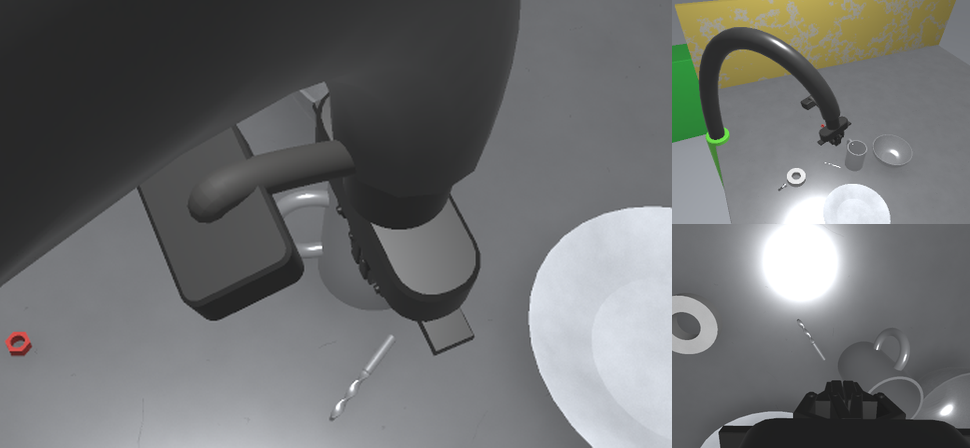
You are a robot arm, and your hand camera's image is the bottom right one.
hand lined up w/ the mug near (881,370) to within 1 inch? no
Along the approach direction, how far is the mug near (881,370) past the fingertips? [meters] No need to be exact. 0.06 meters.
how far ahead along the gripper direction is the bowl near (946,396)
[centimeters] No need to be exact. Something like 17 centimeters.
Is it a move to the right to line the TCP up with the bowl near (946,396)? yes
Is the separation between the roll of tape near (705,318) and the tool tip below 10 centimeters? no
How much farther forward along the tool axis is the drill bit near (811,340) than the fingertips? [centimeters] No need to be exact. Roughly 11 centimeters.
